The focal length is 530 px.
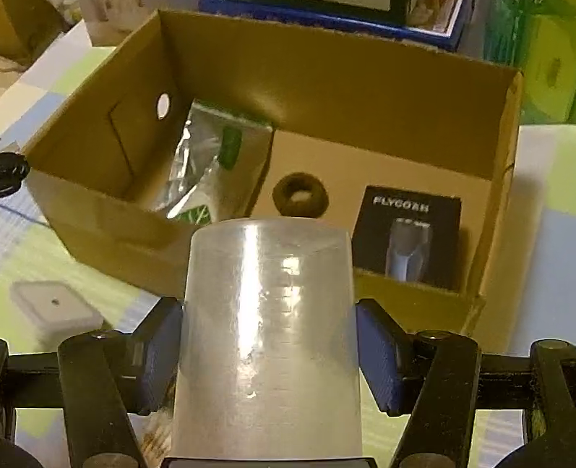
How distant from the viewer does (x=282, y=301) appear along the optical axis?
124 mm

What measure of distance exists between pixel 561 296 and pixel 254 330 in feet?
1.19

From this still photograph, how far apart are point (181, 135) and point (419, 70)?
252 mm

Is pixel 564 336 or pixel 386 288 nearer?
pixel 386 288

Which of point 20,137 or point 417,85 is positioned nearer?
point 417,85

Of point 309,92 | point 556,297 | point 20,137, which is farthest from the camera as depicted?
point 20,137

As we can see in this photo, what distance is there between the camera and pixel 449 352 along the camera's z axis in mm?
90

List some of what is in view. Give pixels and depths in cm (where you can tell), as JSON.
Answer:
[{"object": "dark ring", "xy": [301, 193]}, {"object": "silver foil pouch", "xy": [198, 159], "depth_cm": 46.3}, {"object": "small white square case", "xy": [53, 311], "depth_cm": 37.6}, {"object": "clear plastic cup", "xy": [267, 333]}, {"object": "open cardboard box", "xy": [97, 220], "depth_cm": 36.5}, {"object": "black FLYCO box", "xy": [407, 235], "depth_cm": 39.4}]

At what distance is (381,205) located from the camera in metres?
0.41

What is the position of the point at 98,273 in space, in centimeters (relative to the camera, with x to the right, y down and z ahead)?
(-16.4, 3.7, 45.0)

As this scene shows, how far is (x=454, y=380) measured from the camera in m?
0.08

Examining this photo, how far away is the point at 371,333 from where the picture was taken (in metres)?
0.12

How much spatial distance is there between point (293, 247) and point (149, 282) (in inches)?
11.97

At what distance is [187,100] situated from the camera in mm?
544

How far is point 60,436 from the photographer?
0.36 metres

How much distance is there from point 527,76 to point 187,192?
1.106 feet

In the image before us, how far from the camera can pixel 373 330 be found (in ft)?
0.38

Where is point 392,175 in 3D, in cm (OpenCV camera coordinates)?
(9.6, -5.3, 48.7)
